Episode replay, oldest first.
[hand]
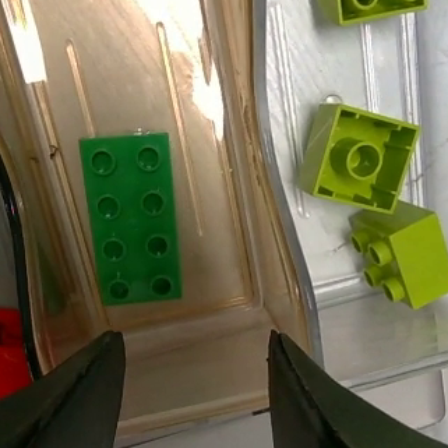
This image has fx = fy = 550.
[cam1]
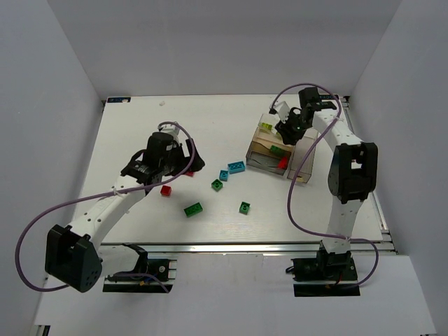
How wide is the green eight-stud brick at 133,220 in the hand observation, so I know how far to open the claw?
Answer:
1.2 inches
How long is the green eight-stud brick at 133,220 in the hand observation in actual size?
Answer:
2.4 inches
